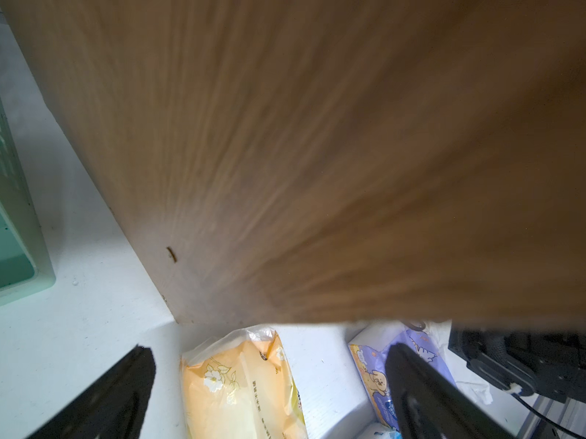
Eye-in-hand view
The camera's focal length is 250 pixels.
**Question:** If I'm looking through this camera, how far away is the spot at x=117, y=309, in centimetres? A rough figure will do.
**Answer:** 22 centimeters

**Question:** Looking at this photo, what's the depth of the spot at x=199, y=421, in centimetres? A rough figure will do.
**Answer:** 19 centimeters

**Question:** I'm wondering how far the spot at x=563, y=400 is from the spot at x=22, y=309. In centimetres, please. A rough figure will do.
**Answer:** 43 centimeters

**Question:** From the camera, how far is the spot at x=563, y=400, in centimetres? A rough figure will do.
**Answer:** 20 centimeters

**Question:** Nearer to camera: the spot at x=66, y=228, or the spot at x=22, y=309?
**Answer:** The spot at x=22, y=309

**Question:** In terms of depth, which comes first from the camera: the spot at x=330, y=413 or the spot at x=25, y=228?
**Answer:** The spot at x=25, y=228

